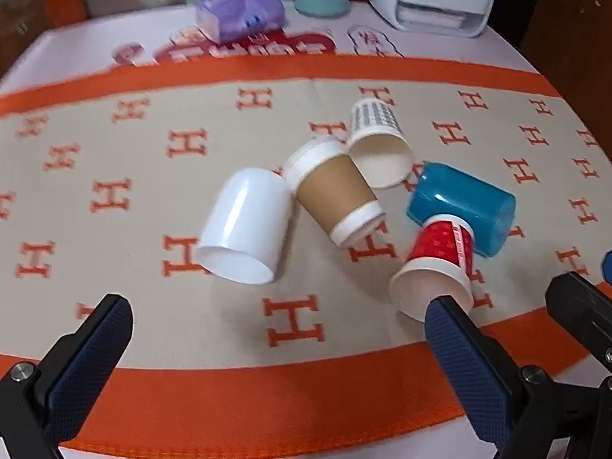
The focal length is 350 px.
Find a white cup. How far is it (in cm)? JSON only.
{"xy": [240, 244], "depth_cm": 26.5}
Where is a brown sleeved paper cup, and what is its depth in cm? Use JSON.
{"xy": [325, 180], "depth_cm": 29.6}
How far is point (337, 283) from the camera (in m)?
0.302
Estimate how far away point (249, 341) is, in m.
0.270
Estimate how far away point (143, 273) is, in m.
0.303
